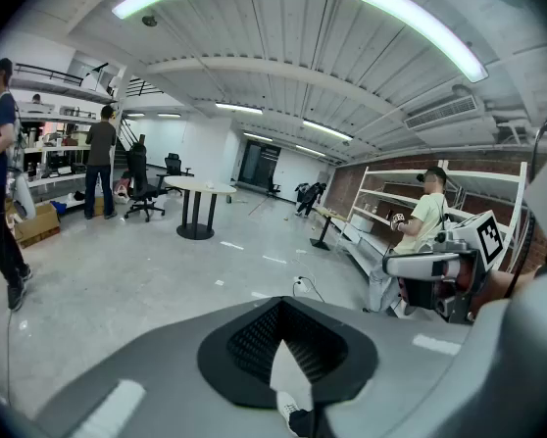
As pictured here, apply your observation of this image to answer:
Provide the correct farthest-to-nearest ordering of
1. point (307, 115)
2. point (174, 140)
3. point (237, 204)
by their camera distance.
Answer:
point (174, 140) → point (237, 204) → point (307, 115)

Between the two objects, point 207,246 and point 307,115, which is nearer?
point 207,246

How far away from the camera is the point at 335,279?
195.8 centimetres

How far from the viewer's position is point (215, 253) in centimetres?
178.1

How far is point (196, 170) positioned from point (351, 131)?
5.63m

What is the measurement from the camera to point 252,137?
5.56 m

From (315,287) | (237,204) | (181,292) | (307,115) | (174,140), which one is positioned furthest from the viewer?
(174,140)

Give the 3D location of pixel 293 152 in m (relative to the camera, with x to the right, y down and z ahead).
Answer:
(0.792, -2.671, 5.636)

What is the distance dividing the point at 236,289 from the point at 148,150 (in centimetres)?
772.3

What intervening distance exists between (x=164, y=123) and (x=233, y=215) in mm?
5754

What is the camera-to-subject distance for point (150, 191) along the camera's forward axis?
1.84m

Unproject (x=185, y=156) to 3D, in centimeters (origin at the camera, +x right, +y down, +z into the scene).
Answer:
(-363.2, -264.3, 544.0)

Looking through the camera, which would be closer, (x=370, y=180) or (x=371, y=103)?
(x=371, y=103)

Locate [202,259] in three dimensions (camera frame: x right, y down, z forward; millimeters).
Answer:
(-826, 460, 1584)

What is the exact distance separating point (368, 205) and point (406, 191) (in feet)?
2.85

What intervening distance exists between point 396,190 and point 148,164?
9.13 meters

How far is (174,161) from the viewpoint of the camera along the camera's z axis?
12.327ft

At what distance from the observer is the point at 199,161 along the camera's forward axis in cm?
545.7

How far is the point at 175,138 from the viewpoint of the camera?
16.757ft

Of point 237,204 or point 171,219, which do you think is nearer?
point 171,219

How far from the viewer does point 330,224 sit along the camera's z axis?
538.3cm

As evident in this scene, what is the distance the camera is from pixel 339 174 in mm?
6421

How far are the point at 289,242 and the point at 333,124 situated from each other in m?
3.23
